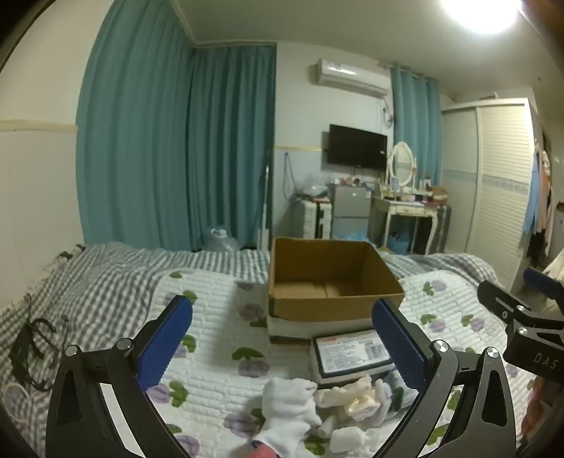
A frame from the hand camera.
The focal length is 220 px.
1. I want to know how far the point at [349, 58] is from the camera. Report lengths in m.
1.79m.
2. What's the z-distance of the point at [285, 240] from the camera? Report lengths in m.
0.44m.
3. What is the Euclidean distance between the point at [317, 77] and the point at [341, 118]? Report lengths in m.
0.54m.
